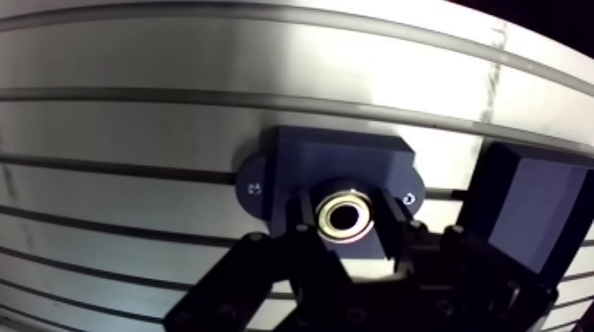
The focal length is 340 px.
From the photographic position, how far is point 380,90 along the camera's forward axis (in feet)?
0.60

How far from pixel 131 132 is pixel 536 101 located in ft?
0.89

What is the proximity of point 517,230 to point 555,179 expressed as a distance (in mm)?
53

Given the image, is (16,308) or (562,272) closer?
(562,272)

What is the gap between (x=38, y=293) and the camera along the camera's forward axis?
0.855ft

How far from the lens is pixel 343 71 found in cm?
17.9

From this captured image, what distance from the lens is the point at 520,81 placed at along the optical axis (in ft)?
0.59

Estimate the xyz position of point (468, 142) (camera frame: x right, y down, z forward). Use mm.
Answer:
(120, -18, 198)

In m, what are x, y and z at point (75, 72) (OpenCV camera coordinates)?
(-0.127, -0.059, 0.173)

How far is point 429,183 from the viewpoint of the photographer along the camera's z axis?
0.691 feet

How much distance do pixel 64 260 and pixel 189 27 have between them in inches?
8.58

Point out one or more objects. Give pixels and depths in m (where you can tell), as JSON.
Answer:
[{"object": "dark blue housing", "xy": [329, 161], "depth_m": 0.176}, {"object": "metal ring bearing", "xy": [347, 218]}]

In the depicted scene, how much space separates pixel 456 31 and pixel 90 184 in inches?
9.98

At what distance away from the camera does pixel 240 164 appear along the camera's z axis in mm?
202

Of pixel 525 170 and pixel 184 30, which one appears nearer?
pixel 184 30

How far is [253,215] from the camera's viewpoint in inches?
8.03

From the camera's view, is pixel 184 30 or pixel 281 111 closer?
pixel 184 30

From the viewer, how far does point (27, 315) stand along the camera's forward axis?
279mm
